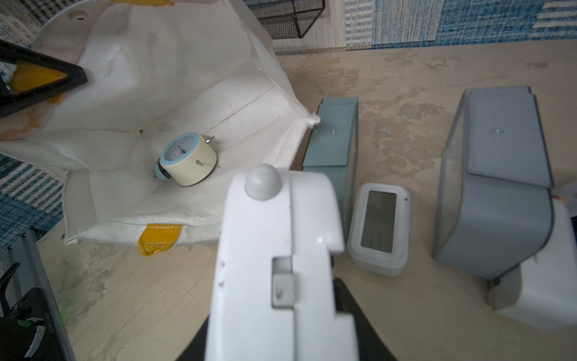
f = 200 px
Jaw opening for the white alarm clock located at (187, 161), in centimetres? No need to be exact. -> That'd be about 9 cm.
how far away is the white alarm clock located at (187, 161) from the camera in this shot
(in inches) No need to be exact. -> 13 in.
